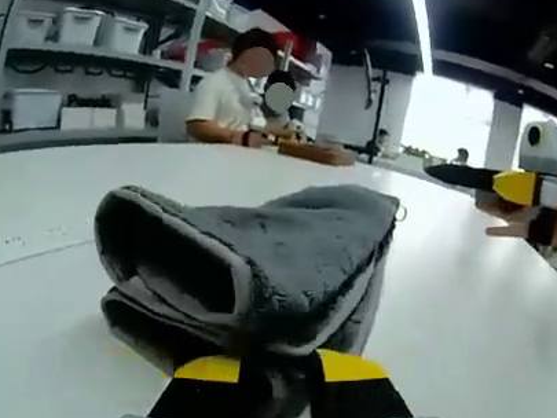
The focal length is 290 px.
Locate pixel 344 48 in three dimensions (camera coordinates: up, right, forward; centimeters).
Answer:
(327.0, 133.2, 518.7)

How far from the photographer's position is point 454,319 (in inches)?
7.71

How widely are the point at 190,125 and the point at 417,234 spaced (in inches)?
46.15

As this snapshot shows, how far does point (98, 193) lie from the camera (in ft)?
1.09

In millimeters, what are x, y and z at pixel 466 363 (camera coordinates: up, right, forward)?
(-101, 126, 143)

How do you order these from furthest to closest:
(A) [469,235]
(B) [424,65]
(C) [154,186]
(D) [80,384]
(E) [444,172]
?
(B) [424,65]
(A) [469,235]
(C) [154,186]
(E) [444,172]
(D) [80,384]

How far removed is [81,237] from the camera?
0.21 m

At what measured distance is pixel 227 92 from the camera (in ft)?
4.50

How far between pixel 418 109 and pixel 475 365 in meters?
6.49

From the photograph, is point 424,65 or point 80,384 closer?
point 80,384

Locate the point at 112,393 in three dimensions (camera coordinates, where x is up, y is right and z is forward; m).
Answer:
(-0.077, -0.071, 0.090)

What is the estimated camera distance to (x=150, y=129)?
6.818 feet

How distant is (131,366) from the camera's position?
10.9 cm

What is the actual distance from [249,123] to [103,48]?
3.810 feet

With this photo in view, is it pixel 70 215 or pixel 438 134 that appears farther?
pixel 438 134

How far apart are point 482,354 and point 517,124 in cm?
671.8

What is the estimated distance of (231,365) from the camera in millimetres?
94

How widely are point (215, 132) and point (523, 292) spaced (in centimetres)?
128.6

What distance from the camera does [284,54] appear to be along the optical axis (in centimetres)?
338.2

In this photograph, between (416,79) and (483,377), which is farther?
(416,79)

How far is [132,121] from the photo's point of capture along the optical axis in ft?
7.01

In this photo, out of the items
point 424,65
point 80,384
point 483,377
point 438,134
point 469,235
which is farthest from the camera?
point 438,134

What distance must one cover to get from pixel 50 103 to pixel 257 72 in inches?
57.09
